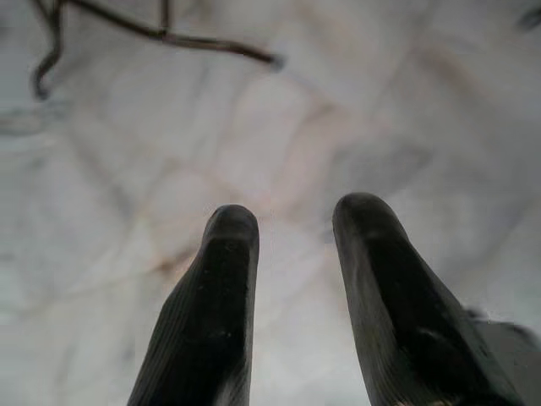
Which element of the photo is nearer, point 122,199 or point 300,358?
point 300,358

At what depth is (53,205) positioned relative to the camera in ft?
2.75

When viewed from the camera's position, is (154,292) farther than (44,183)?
No

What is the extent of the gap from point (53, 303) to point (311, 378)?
2.074ft

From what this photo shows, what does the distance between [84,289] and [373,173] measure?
2.293 feet

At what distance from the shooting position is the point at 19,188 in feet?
2.85

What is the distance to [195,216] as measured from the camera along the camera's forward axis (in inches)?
29.93

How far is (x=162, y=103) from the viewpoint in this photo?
0.80 meters

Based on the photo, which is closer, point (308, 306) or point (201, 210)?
point (308, 306)

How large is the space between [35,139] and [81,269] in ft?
1.17

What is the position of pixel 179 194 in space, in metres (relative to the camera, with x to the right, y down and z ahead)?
(-0.211, -0.021, 0.774)

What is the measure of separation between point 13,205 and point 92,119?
30.6cm

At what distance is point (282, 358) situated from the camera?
0.66 meters

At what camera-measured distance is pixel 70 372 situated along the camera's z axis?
2.633ft

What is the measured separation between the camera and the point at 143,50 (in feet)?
2.69

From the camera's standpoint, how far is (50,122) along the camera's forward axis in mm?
861

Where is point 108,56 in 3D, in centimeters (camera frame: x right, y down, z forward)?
(-40.4, -36.1, 83.8)

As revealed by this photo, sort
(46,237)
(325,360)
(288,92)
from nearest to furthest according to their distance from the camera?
(325,360) → (288,92) → (46,237)

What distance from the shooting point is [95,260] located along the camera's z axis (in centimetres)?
80.3

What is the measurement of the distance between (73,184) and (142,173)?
0.18 m

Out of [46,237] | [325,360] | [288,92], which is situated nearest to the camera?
[325,360]

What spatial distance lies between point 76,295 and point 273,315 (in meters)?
0.49

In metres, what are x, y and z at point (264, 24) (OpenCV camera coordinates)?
(-0.021, -0.413, 0.789)
